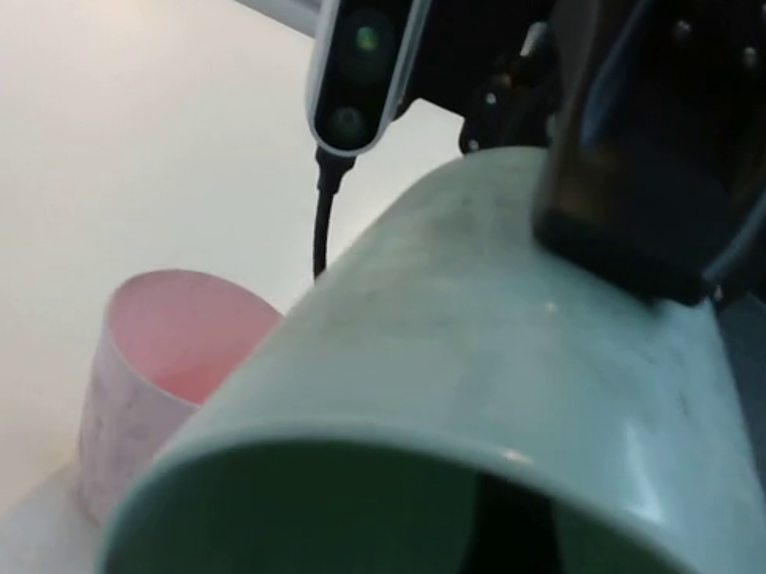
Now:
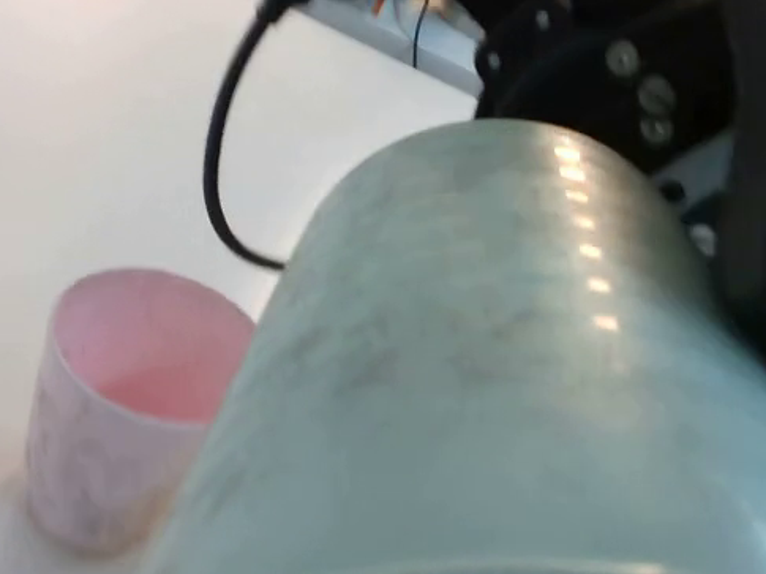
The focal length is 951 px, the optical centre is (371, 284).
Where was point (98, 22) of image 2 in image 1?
[142, 55]
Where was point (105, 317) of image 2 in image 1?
[153, 314]
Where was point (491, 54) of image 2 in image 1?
moved
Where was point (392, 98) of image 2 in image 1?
[422, 126]
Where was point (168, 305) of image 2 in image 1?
[211, 305]
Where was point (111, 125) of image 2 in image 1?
[154, 149]
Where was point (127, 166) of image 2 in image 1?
[169, 187]
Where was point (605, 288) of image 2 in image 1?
moved
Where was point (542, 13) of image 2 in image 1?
moved
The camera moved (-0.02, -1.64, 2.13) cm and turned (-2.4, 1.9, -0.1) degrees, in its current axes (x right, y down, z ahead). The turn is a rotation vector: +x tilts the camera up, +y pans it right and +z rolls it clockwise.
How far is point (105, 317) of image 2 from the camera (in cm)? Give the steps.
In image 1: (153, 314)
Lens distortion: small
Corrected for the turn = (153, 314) rotated by (2.4, -1.9, 0.1) degrees = (120, 274)
Parallax in y = 274 - 317 = -43 px
Pixels from centre = 274 - 284 = -10 px
Depth = (focal length * move down - pixels from centre * move ahead) / parallax = (951 * (-1.64) - (-10) * 2.13) / (-43) = (-1559.64 - (-21.3)) / (-43) = -1538.34 / (-43) = 35.8 cm
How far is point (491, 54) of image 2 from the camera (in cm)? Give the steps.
In image 1: it moved, so can't triangulate
Estimated depth ~ 20.0 cm
